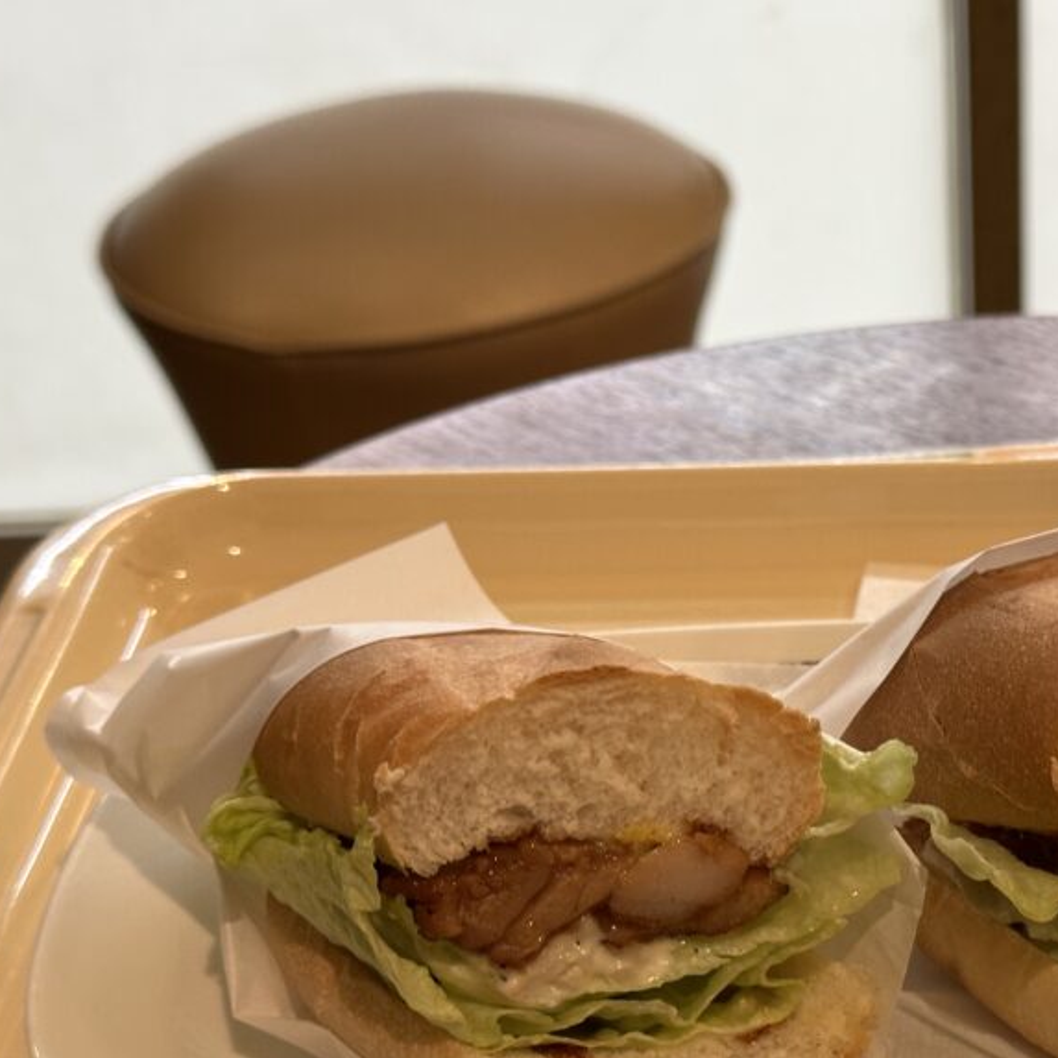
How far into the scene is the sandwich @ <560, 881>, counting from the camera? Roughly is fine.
About 544 mm.
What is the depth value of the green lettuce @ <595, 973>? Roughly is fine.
About 549 mm.
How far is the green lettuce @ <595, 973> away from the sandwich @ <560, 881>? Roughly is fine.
About 17 mm.
